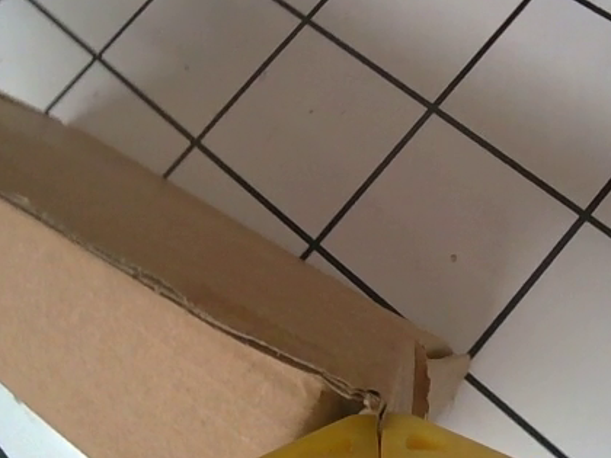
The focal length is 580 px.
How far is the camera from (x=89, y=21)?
39.9cm

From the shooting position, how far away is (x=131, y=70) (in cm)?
37.9

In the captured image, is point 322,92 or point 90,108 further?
point 90,108

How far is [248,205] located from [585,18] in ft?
0.706

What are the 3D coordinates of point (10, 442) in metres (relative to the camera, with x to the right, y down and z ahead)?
(-0.162, 0.118, 0.332)

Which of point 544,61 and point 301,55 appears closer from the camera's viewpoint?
point 544,61

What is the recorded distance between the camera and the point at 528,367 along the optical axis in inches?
10.48

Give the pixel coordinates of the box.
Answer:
(120, 300)

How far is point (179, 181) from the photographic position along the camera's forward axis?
0.346 meters

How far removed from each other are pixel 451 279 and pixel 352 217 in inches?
2.48

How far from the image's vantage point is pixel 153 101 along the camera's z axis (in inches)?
14.48

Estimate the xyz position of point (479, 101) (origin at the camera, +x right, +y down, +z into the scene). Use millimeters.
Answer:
(96, -70, 308)

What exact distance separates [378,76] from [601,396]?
0.206 meters

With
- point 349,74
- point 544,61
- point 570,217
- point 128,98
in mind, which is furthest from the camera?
point 128,98

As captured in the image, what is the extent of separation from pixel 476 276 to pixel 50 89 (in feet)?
0.975

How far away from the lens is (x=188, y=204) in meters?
0.320

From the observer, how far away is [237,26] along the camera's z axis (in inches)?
14.36

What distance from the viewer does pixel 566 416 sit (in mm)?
256
